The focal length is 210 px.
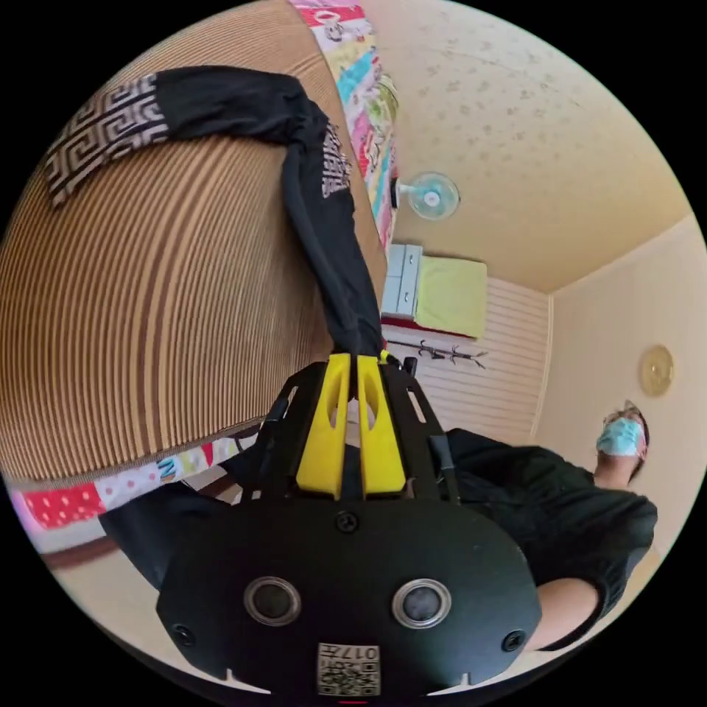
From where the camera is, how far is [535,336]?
8.013 feet

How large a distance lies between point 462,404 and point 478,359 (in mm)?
678

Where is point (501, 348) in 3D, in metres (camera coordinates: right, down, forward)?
(2.080, -0.176, 2.558)

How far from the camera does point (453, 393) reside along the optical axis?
107.64 inches

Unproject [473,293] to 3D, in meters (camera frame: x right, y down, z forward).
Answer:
(1.501, -0.866, 2.343)

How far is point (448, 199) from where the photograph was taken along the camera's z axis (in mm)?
1164

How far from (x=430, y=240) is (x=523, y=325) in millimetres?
1873

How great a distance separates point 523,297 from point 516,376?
3.952ft

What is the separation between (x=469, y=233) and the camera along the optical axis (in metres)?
1.857

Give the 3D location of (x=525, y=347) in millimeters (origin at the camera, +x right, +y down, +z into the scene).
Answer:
(2502, -193, 2483)

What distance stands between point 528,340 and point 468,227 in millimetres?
1907

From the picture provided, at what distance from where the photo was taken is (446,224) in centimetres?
184.4

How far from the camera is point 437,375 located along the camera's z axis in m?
2.760

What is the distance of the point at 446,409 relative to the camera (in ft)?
9.060

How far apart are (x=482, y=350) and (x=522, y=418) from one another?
129.5 cm

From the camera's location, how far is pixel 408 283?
2338mm

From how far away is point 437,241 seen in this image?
2193 millimetres

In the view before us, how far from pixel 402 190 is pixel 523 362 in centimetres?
278.6
